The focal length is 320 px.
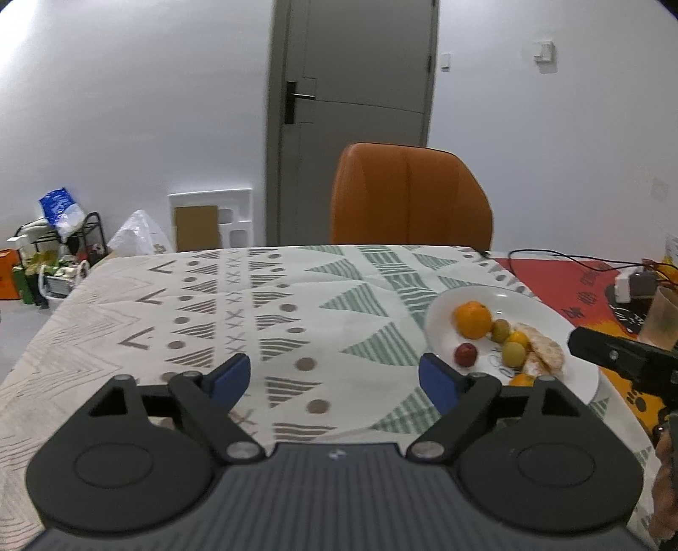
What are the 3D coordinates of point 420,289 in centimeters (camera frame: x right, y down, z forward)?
(11.1, 0.9, 41.0)

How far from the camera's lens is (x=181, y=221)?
1508mm

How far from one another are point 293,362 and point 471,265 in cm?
35.5

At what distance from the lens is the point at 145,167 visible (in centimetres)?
137.2

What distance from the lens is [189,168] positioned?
144.3cm

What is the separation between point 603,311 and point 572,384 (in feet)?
0.985

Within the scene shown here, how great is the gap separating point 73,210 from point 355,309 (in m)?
1.794

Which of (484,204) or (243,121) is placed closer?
(484,204)

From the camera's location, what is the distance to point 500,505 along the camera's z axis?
0.040 meters

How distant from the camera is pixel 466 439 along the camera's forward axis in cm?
6.6

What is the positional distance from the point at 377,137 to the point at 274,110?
1.859ft

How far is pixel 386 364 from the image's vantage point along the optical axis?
0.958 feet

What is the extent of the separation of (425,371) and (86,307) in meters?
0.417

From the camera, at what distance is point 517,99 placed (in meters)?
0.908

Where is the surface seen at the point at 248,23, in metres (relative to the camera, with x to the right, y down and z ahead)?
(-0.441, -1.291, 1.123)

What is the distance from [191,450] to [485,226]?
34.60 inches

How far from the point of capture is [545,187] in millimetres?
878

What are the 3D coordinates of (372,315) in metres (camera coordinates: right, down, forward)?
(0.041, 0.038, 0.358)

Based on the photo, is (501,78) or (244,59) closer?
(501,78)

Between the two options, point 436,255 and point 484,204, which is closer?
point 436,255

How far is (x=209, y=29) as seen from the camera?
3.581 ft

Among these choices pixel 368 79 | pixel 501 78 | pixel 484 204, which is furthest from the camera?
pixel 368 79

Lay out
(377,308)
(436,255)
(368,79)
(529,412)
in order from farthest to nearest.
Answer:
1. (368,79)
2. (436,255)
3. (377,308)
4. (529,412)
